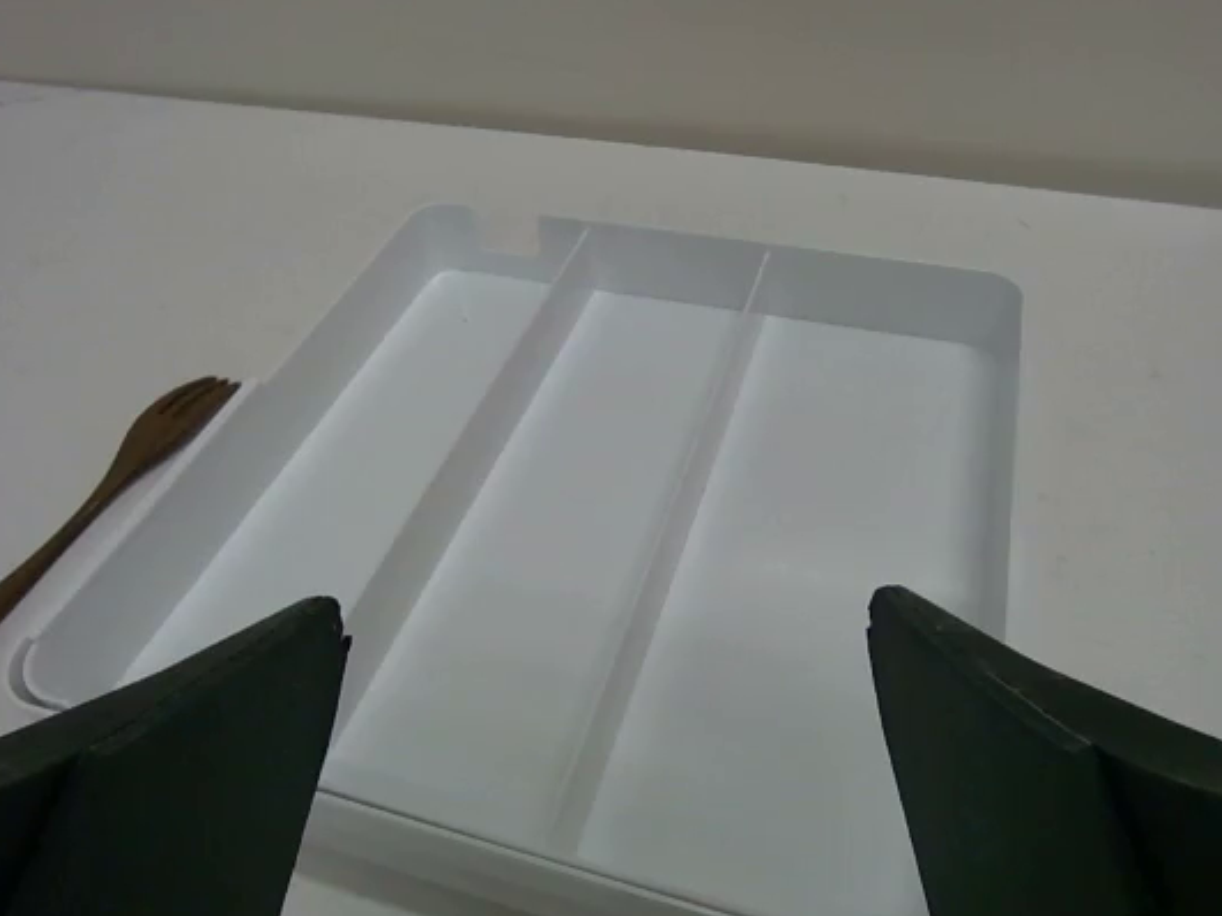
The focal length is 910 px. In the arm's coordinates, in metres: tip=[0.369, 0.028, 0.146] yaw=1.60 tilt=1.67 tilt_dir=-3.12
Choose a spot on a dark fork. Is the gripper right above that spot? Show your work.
Dark fork: pixel (56, 546)
Where the gripper would land: (638, 901)
Error right in the picture ≈ -0.211 m
Error up in the picture ≈ 0.130 m
Picture right, in the arm's axes = (cos(yaw), sin(yaw)) = (cos(1.60), sin(1.60)) = (-0.029, 1.000)
Picture up, in the arm's axes = (-sin(yaw), cos(yaw)) = (-1.000, -0.029)
Move = error right * picture right + error up * picture up = -0.211 * (-0.029, 1.000) + 0.130 * (-1.000, -0.029) = (-0.124, -0.215) m
New position = tip + move = (0.369, 0.028) + (-0.124, -0.215) = (0.245, -0.187) m
Length of the move = sqrt((-0.124)^2 + (-0.215)^2) = 0.248 m
Lined up (within 0.02 m)? 0.248 >= 0.02, so no
